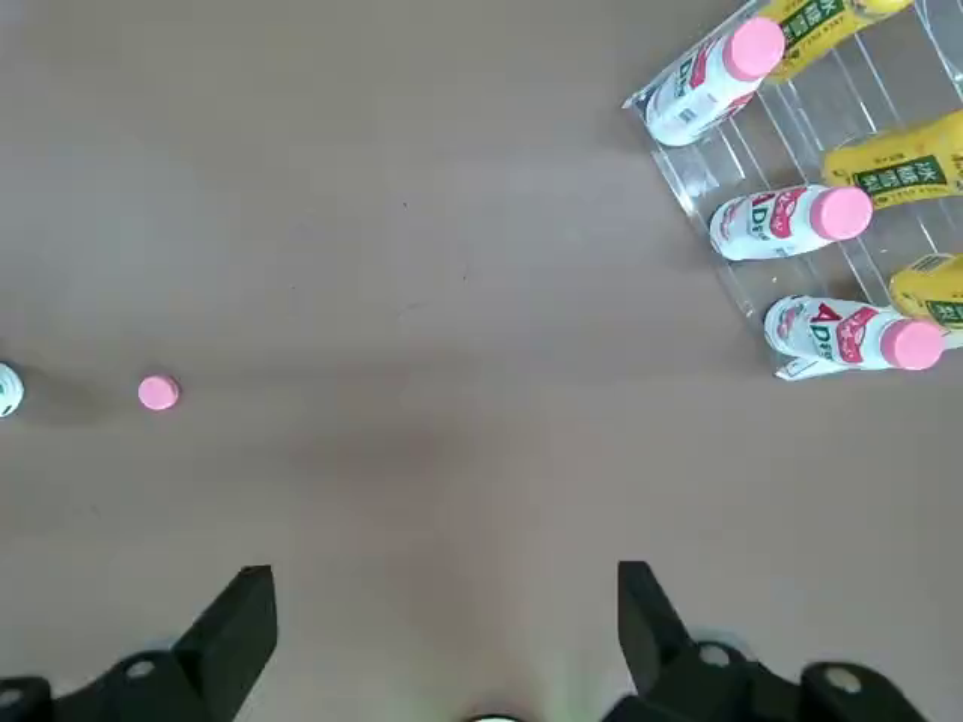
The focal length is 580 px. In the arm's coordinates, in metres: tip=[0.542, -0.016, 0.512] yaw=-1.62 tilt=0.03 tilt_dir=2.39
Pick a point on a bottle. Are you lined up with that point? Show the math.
Bottle: pixel (716, 78)
Going straight down, the gripper lands at: (487, 349)
Offset right in the image ≈ 0.183 m
Offset up in the image ≈ 0.230 m
Image right, in the arm's axes = (cos(yaw), sin(yaw)) = (cos(-1.62), sin(-1.62)) = (-0.049, -0.999)
Image up, in the arm's axes = (-sin(yaw), cos(yaw)) = (0.999, -0.049)
Move = offset right · image right + offset up · image up = 0.183 · (-0.049, -0.999) + 0.230 · (0.999, -0.049) = (0.221, -0.194) m
Goal = tip + move = (0.542, -0.016) + (0.221, -0.194) = (0.763, -0.210) m
Distance to move = √(0.221² + (-0.194)²) = 0.294 m
Lined up (within 0.02 m)? 0.294 ≥ 0.02, so no
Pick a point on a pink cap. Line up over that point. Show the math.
Pink cap: pixel (754, 48)
Going straight down, the gripper lands at: (487, 349)
Offset right in the image ≈ 0.199 m
Offset up in the image ≈ 0.242 m
Image right, in the arm's axes = (cos(yaw), sin(yaw)) = (cos(-1.62), sin(-1.62)) = (-0.049, -0.999)
Image up, in the arm's axes = (-sin(yaw), cos(yaw)) = (0.999, -0.049)
Move = offset right · image right + offset up · image up = 0.199 · (-0.049, -0.999) + 0.242 · (0.999, -0.049) = (0.232, -0.211) m
Goal = tip + move = (0.542, -0.016) + (0.232, -0.211) = (0.774, -0.227) m
Distance to move = √(0.232² + (-0.211)²) = 0.314 m
Lined up before the move (within 0.02 m)? 0.314 ≥ 0.02, so no
